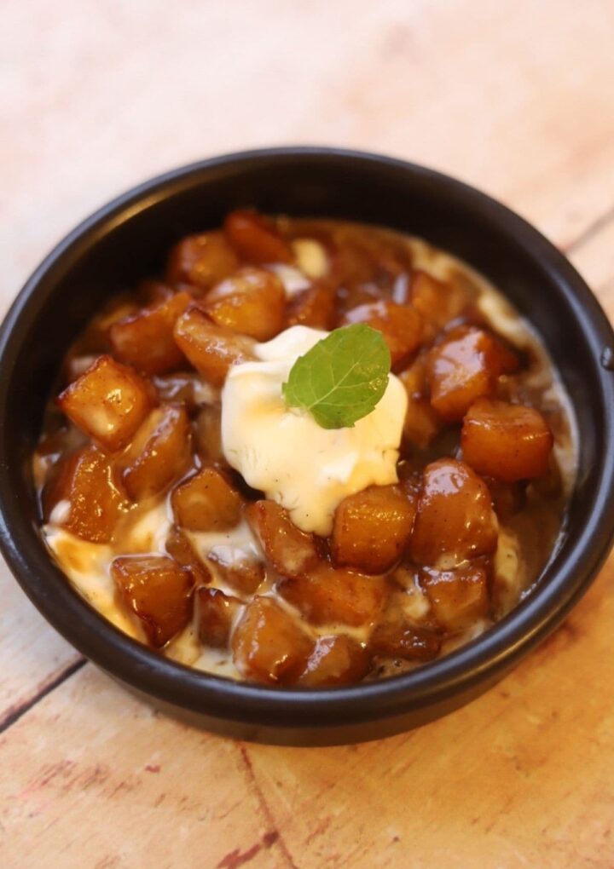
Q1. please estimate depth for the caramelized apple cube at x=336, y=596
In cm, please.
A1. 28.8 cm

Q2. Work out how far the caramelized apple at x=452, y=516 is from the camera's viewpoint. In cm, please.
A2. 29.1 cm

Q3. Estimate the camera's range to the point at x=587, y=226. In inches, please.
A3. 14.3 in

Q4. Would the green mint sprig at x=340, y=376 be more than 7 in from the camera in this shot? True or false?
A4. true

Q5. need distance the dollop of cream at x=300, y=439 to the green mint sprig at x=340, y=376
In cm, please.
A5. 1.6 cm

